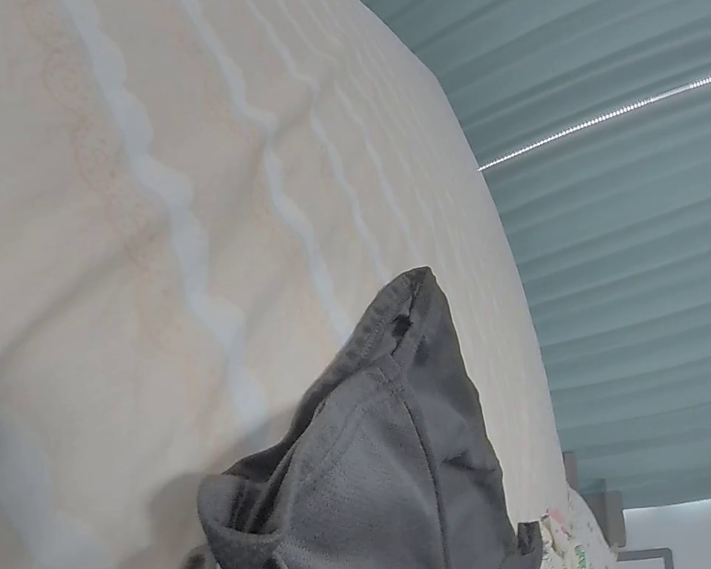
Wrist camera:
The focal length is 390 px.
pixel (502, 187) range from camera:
62.7 inches
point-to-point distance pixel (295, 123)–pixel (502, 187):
60.5 inches
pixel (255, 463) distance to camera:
4.3 inches
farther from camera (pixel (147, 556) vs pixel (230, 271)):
pixel (230, 271)
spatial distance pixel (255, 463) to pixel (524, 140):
66.7 inches
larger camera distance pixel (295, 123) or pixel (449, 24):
pixel (449, 24)
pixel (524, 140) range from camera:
59.8 inches
